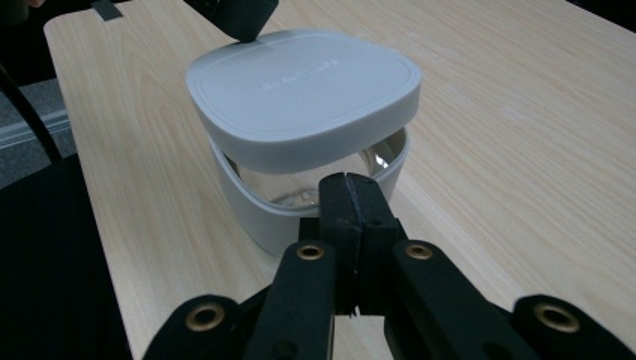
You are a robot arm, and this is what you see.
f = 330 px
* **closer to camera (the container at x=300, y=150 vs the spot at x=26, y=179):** the container at x=300, y=150
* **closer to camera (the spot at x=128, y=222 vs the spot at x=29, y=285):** the spot at x=128, y=222
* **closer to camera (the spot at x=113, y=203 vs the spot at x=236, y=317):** the spot at x=236, y=317
